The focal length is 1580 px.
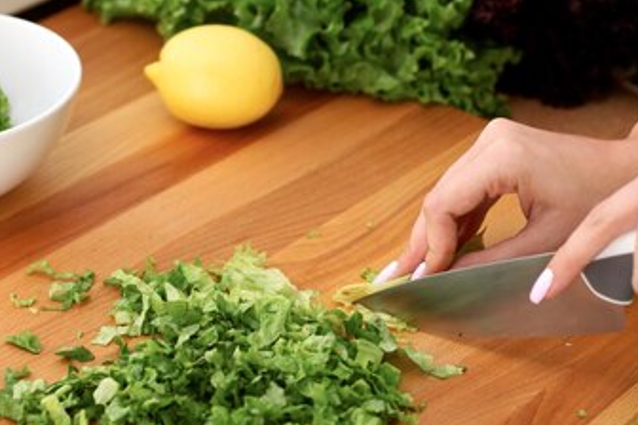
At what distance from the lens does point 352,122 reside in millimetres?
1500

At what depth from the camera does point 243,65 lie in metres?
1.44

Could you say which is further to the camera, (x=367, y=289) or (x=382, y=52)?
(x=382, y=52)

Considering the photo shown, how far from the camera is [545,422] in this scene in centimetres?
112

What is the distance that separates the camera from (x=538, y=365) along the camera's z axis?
1.18 metres

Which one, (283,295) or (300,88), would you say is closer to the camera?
(283,295)

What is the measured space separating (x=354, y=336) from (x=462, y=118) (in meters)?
0.39

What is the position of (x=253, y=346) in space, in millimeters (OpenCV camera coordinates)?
(-46, 94, 1111)

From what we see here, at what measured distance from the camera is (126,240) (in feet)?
4.33

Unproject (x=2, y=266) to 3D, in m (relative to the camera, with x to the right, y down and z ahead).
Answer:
(-0.26, 0.04, 1.29)

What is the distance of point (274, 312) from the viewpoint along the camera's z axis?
3.78 ft

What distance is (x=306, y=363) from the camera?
1.10 metres

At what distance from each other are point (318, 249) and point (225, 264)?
0.08 m

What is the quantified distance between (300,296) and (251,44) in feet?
1.13

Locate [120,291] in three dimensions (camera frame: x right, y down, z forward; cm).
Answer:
(-16, 6, 125)

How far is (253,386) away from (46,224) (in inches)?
13.1

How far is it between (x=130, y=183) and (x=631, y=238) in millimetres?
532

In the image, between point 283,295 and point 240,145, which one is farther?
point 240,145

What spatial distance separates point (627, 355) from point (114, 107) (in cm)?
58

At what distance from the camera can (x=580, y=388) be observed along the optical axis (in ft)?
3.80

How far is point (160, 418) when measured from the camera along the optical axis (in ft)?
3.55
